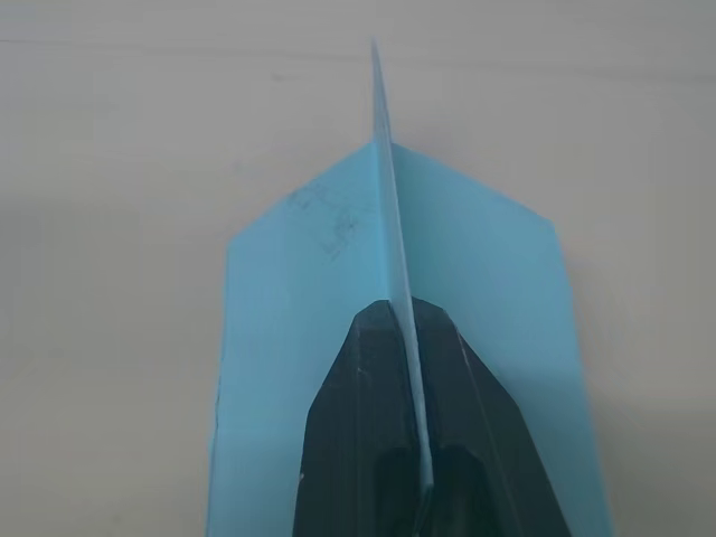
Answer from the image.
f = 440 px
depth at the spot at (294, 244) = 4.8 inches
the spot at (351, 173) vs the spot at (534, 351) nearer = the spot at (534, 351)
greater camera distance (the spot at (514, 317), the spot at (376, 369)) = the spot at (514, 317)
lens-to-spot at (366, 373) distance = 2.6 inches
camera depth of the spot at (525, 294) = 4.4 inches
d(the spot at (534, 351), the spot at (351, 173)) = 2.8 inches
